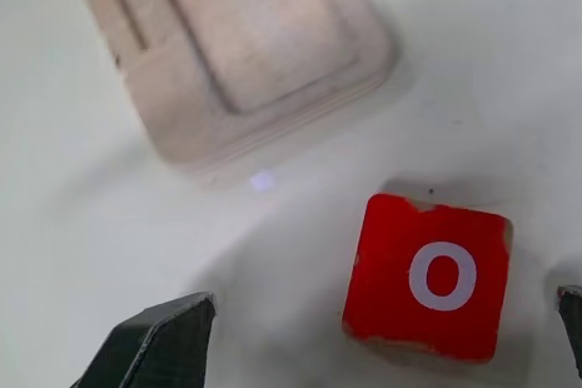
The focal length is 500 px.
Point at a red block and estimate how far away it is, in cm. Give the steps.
Pixel: (427, 288)
Edges: (354, 263), (503, 292)
Size in pixels = sqrt((503 - 354)^2 + (292 - 263)^2) = 152 px
True size: about 3.2 cm
Distance = focal length * true size / size in pixels = 500 * 3.2 / 152 = 10.5 cm
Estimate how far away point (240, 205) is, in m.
0.13
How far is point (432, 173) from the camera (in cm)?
13.2
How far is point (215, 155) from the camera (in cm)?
13.6
